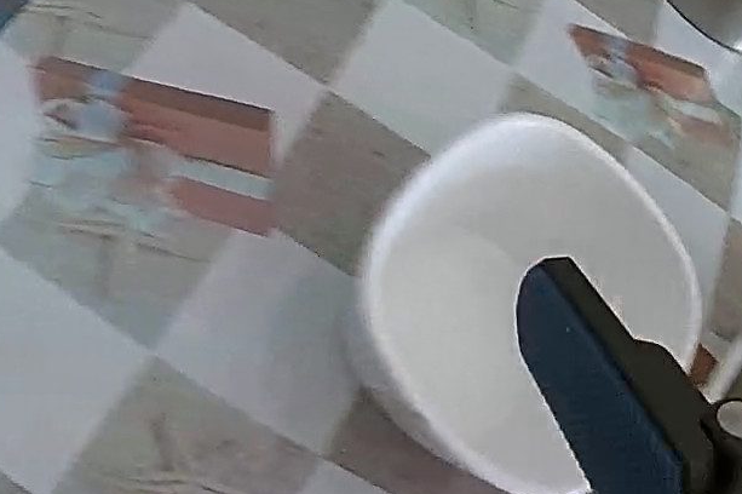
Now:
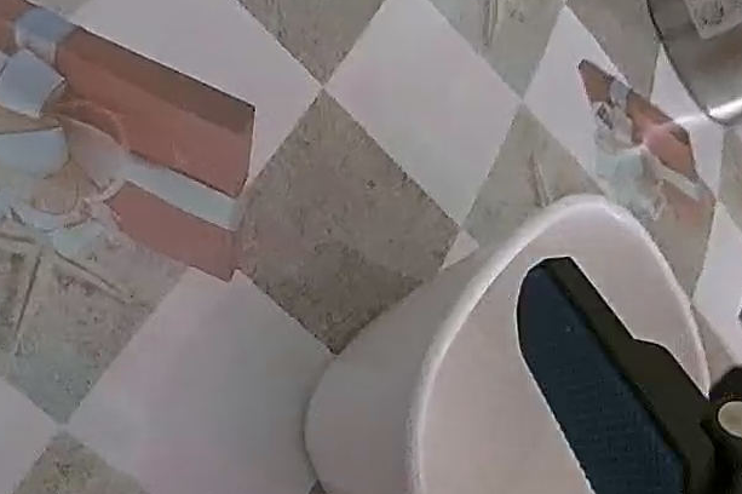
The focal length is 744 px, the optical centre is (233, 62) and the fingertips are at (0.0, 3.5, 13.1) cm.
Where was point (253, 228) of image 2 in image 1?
[282, 196]
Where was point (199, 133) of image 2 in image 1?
[231, 135]
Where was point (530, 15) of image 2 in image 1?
out of view
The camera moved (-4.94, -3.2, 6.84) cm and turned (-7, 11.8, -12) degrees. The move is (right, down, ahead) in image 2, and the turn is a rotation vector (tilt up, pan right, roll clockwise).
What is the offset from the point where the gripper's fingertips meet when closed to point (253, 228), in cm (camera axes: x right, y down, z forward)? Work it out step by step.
Same point in image 1: (282, 196)
Lens distortion: small
With the camera's turn undone = (282, 196) rotated by (7, -11.8, 12) degrees = (110, 96)
Shift in x = 110 - 253 = -143 px
Pixels from centre = 110 - 233 = -123 px
Depth = (focal length × move right - pixels from centre × move ahead) / shift = (744 × (-4.94) - (-123) × 6.84) / (-143) = (-3675.36 - (-841.32)) / (-143) = -2834.04 / (-143) = 19.8 cm
Right of the camera = (x - centre x) × depth / focal length = (253 - 233) × 19.8 / 744 = 0.5 cm
Down from the camera = (y - centre y) × depth / focal length = (228 - 62) × 19.8 / 744 = 4.4 cm
Offset = (right, down, depth) - fingertips = (0.5, 4.4, 19.8) - (0.0, 3.5, 13.1) = (0.5, 0.9, 6.7) cm
Between the fingers? no
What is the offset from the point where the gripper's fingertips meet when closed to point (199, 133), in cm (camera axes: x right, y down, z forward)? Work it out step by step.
Same point in image 1: (231, 135)
Lens distortion: small
With the camera's turn undone = (231, 135) rotated by (7, -11.8, 12) degrees = (71, 27)
Shift in x = 71 - 199 = -128 px
Pixels from centre = 71 - 233 = -162 px
Depth = (focal length × move right - pixels from centre × move ahead) / shift = (744 × (-4.94) - (-162) × 6.84) / (-128) = (-3675.36 - (-1108.08)) / (-128) = -2567.28 / (-128) = 20.1 cm
Right of the camera = (x - centre x) × depth / focal length = (199 - 233) × 20.1 / 744 = -0.9 cm
Down from the camera = (y - centre y) × depth / focal length = (133 - 62) × 20.1 / 744 = 1.9 cm
Offset = (right, down, depth) - fingertips = (-0.9, 1.9, 20.1) - (0.0, 3.5, 13.1) = (-0.9, -1.6, 7.0) cm
Between the fingers? no
